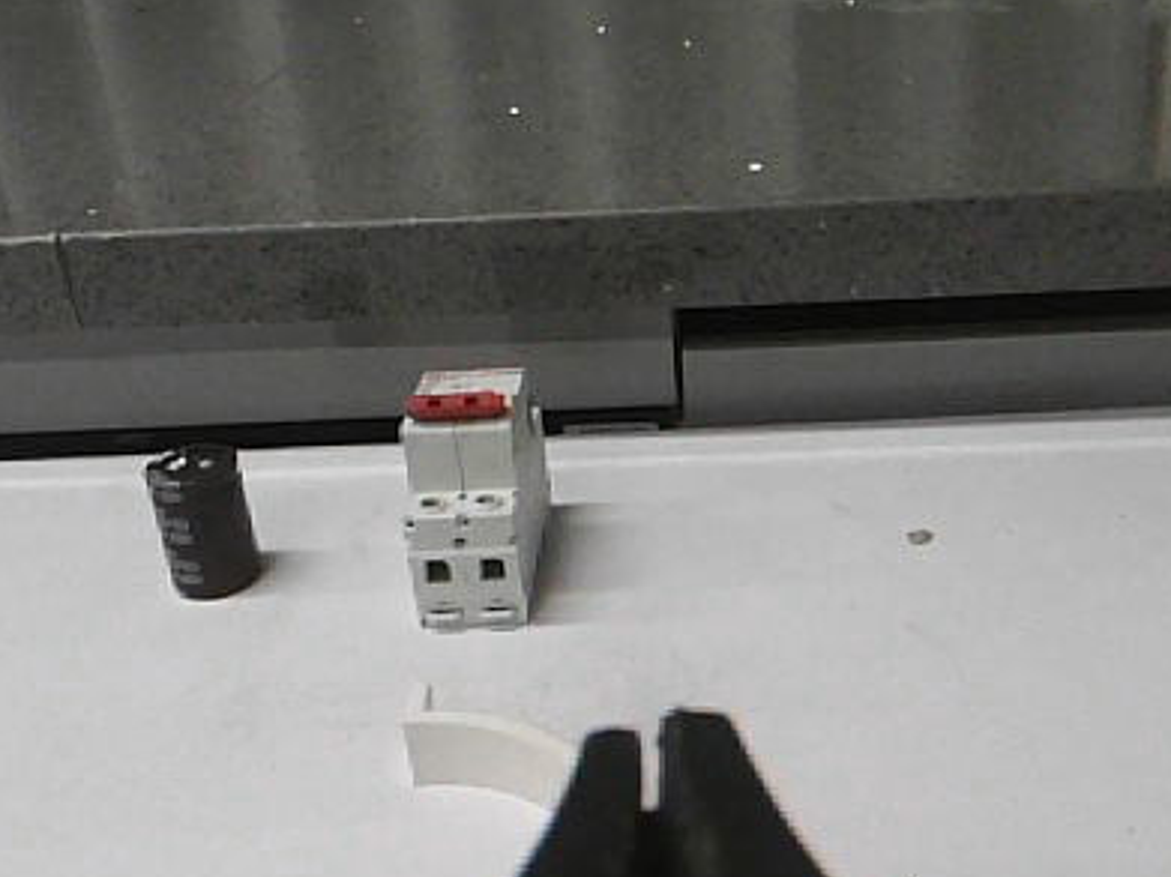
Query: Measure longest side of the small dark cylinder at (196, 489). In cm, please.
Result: 5.2 centimetres
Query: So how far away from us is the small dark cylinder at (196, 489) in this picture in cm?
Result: 48.0 centimetres
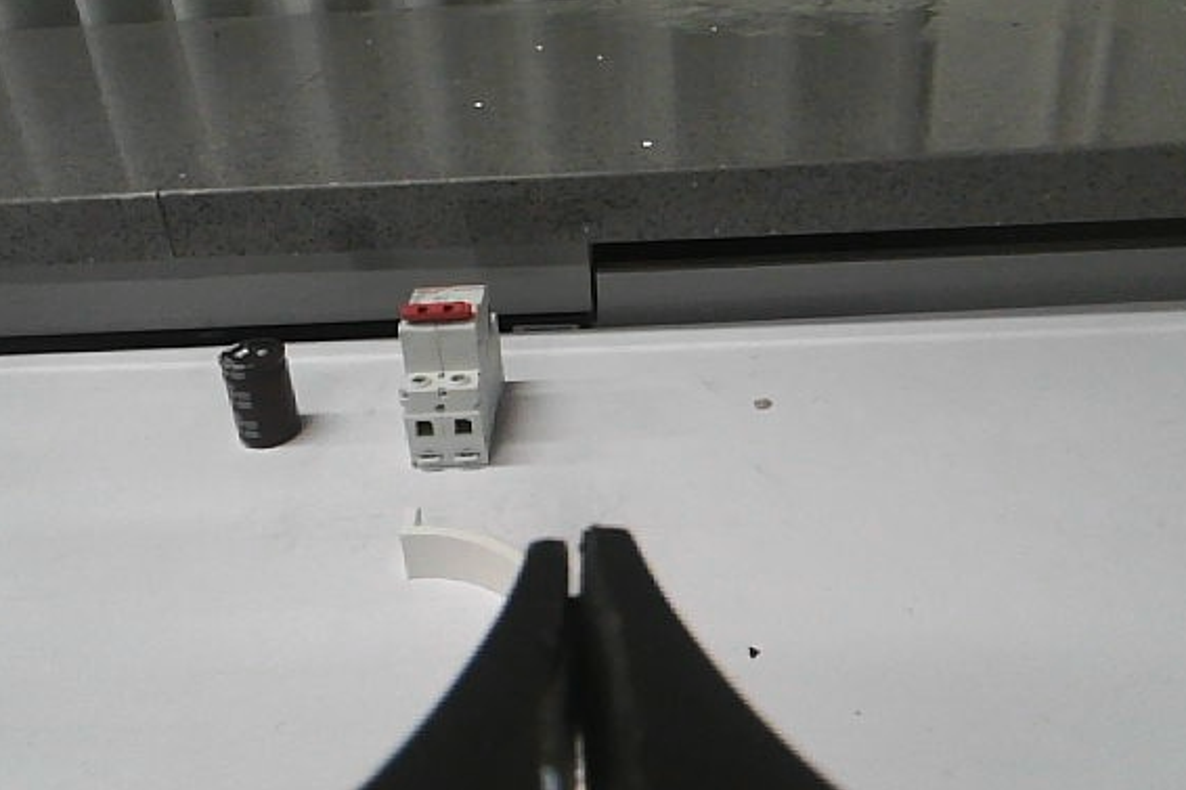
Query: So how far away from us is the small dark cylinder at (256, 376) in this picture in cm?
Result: 48.0 centimetres
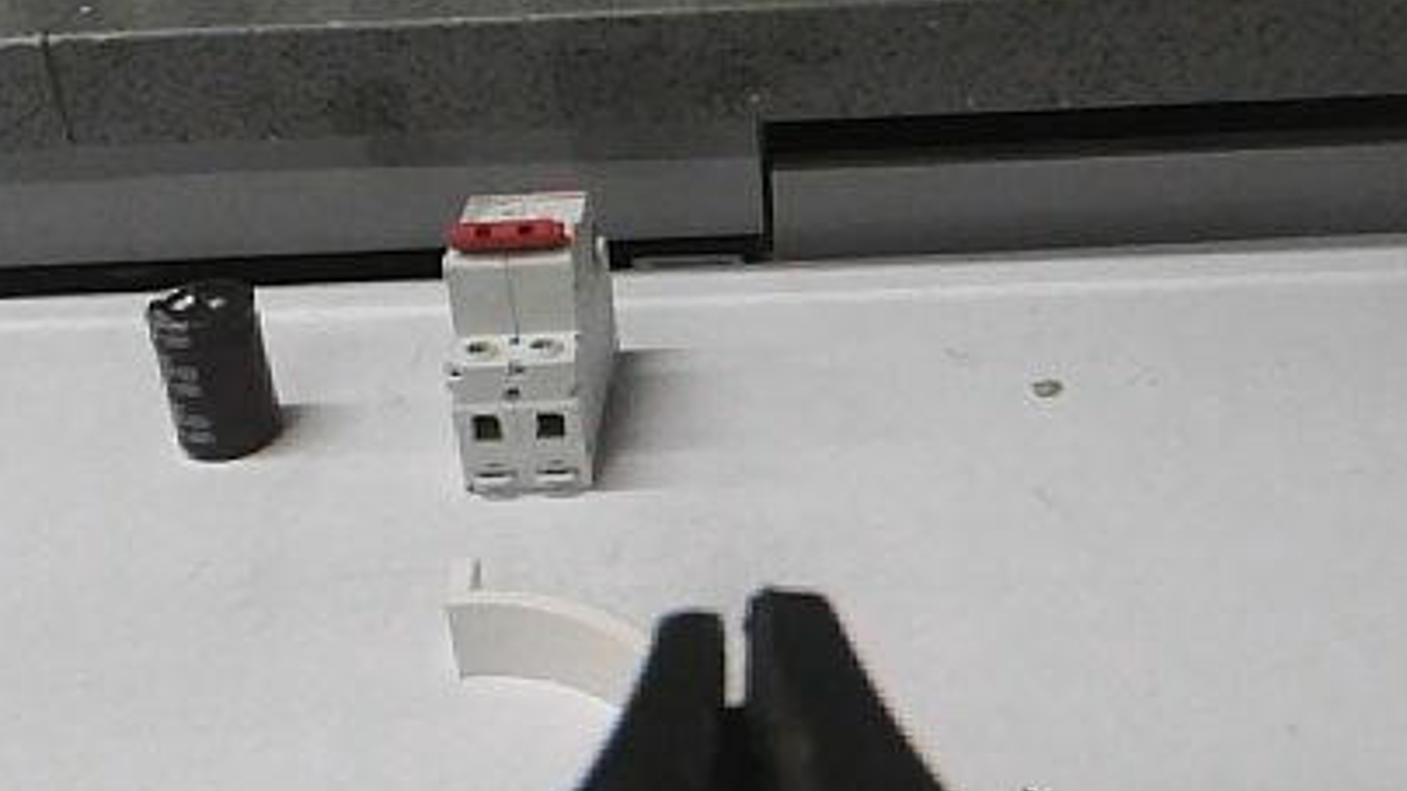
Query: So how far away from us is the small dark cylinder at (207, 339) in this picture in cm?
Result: 48.1 centimetres
